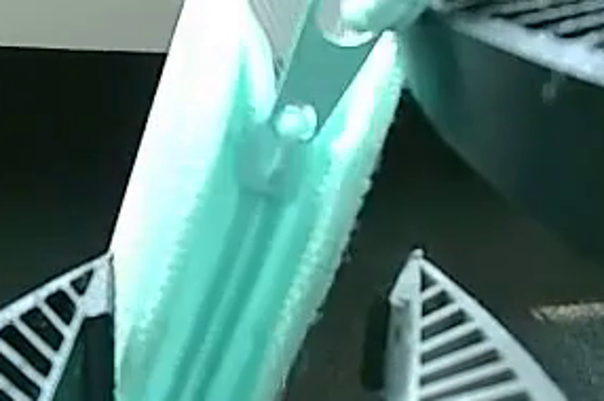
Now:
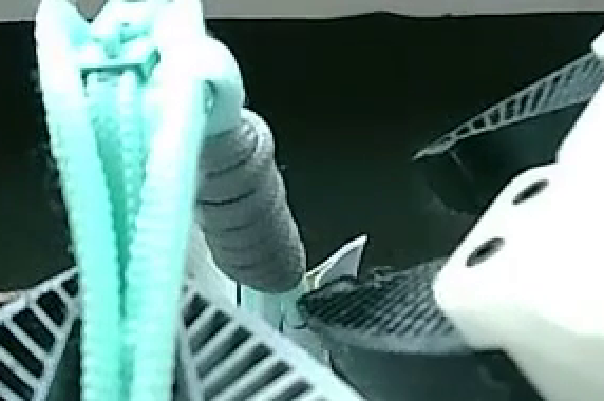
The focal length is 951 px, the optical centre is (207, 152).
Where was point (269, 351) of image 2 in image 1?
on the gripper
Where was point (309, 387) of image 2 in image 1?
on the gripper
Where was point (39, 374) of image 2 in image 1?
on the gripper
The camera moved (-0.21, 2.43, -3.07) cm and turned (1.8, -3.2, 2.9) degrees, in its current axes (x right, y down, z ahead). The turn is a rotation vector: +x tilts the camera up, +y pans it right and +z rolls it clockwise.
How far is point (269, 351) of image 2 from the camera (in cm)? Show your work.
In image 1: it moves with the camera, so can't triangulate
Estimated depth ≈ 11.0 cm
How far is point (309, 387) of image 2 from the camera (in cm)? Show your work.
In image 1: it moves with the camera, so can't triangulate
Estimated depth ≈ 10.3 cm
